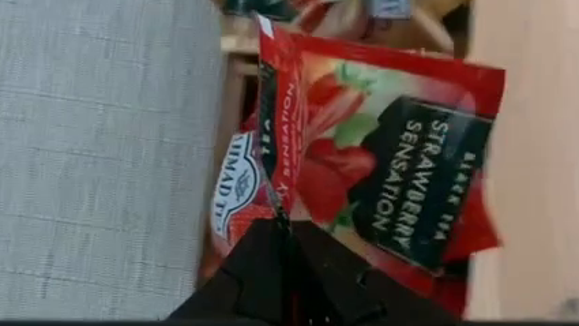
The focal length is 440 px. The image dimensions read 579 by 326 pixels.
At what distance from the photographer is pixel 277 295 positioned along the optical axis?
6.6 cm

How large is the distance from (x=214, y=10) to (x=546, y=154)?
0.588 ft

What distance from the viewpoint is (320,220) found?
122mm

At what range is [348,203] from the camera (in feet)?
0.400

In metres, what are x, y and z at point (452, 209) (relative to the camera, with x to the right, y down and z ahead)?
(0.042, 0.012, 0.120)

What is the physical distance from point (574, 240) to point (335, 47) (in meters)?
0.177

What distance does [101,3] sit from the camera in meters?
0.204

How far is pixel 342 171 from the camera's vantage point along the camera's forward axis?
0.400 feet

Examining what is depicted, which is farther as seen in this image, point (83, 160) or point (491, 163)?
point (491, 163)

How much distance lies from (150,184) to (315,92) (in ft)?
0.353

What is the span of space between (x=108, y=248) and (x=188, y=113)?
0.235 ft

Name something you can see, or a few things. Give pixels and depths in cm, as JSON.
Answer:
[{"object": "red strawberry tea packet", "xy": [399, 158], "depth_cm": 12.1}]

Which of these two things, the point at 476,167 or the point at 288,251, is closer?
the point at 288,251

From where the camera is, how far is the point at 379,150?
0.122 m

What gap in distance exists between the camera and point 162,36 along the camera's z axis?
20.7 cm

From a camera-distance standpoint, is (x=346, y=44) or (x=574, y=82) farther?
(x=574, y=82)

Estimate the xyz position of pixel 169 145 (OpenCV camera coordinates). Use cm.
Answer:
(-5.6, -0.8, 20.1)

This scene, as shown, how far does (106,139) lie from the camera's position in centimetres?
19.6
